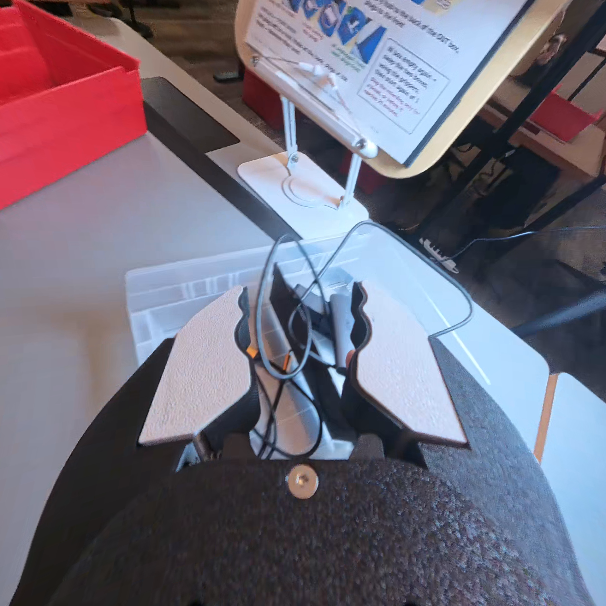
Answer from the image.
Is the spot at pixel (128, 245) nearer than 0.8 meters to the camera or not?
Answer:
Yep.
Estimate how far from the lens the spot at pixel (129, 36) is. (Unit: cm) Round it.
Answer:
60 centimeters.
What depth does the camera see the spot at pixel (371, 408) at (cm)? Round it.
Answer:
7 centimeters.
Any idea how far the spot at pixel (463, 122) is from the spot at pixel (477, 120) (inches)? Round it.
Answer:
50 inches.
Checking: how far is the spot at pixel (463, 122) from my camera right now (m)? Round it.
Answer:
0.26 meters.
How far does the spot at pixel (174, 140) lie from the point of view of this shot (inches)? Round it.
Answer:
18 inches.
